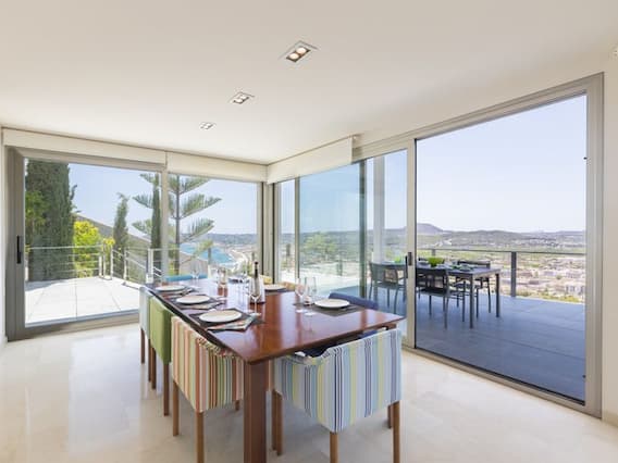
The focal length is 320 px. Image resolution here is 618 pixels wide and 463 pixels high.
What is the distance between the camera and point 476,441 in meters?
1.95

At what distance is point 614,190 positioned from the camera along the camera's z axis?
2194mm

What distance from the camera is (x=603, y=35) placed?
6.50 feet

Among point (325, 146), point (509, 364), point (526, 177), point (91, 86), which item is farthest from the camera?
point (325, 146)

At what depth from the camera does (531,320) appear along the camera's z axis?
13.7 feet

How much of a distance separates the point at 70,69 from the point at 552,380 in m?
4.50

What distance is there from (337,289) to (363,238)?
920 mm

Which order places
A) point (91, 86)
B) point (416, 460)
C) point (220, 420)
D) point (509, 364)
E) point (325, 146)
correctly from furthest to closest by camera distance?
1. point (325, 146)
2. point (509, 364)
3. point (91, 86)
4. point (220, 420)
5. point (416, 460)

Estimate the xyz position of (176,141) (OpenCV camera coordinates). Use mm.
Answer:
(-1765, -1194, 4149)

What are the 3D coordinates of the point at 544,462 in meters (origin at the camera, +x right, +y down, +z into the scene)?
(1.27, 1.25, 1.78)

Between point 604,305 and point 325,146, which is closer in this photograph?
point 604,305

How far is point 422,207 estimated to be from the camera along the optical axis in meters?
3.51

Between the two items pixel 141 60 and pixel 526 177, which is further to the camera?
pixel 526 177

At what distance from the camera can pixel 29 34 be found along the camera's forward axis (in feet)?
6.01

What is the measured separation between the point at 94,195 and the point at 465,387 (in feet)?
15.7

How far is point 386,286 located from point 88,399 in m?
3.02

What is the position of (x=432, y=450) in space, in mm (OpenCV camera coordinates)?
(706, 1261, 1862)

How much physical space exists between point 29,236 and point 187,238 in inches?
75.9

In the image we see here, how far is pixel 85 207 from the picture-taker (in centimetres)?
410

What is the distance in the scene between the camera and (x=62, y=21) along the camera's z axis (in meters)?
1.73

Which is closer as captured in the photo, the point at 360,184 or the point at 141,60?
the point at 141,60

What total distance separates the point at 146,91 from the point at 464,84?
2.64 meters

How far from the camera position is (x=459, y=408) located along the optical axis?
234 centimetres
